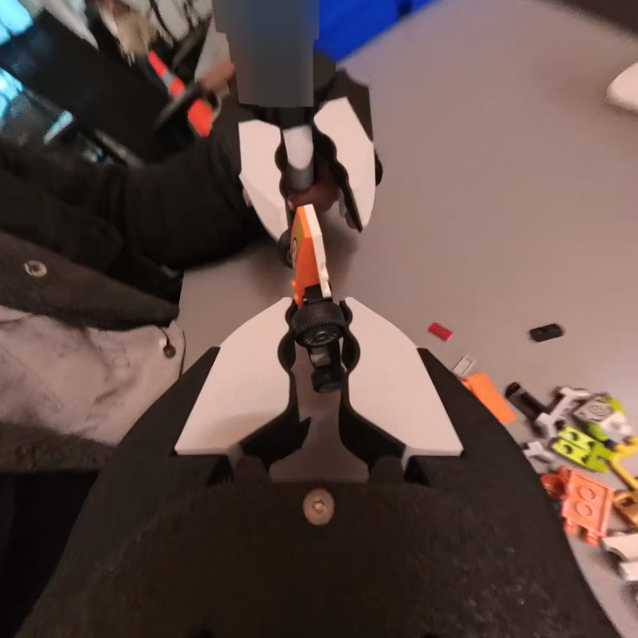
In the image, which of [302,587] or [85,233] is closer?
[302,587]

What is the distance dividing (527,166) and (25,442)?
454mm

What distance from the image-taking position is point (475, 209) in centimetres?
24.4

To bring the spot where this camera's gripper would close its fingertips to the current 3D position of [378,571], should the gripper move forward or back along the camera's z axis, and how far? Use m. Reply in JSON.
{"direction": "back", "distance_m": 0.102}

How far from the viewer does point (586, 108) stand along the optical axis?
240mm

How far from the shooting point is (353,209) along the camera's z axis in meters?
0.154

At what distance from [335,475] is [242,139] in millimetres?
239

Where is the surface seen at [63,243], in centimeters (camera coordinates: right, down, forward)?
(-24.8, -7.4, 26.0)

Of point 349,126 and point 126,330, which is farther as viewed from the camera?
point 126,330

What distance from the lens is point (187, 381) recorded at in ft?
0.264

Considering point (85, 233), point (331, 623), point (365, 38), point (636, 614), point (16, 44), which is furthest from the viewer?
point (16, 44)

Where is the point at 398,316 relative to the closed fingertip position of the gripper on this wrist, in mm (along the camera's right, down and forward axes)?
(68, 7, 86)

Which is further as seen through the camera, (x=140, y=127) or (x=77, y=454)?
(x=140, y=127)

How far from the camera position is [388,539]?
45 mm

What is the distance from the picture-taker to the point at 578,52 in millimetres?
272

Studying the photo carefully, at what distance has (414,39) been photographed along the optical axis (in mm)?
421

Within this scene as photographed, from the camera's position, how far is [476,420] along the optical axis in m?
0.069

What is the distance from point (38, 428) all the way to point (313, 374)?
9.26 inches

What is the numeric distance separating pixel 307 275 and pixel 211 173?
10.54 inches

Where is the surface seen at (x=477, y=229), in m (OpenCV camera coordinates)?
(0.139, -0.078, 0.234)

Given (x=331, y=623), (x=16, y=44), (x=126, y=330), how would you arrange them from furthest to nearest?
1. (x=16, y=44)
2. (x=126, y=330)
3. (x=331, y=623)

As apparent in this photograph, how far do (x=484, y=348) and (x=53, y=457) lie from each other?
1.064ft

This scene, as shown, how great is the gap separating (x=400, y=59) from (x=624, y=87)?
1.000 feet

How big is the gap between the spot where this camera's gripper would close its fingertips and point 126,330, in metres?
0.272

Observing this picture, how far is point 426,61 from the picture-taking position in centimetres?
37.9

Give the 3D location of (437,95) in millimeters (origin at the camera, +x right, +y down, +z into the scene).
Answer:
(149, -282, 338)

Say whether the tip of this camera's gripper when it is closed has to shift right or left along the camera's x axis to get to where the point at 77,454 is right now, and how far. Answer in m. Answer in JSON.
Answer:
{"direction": "left", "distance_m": 0.188}
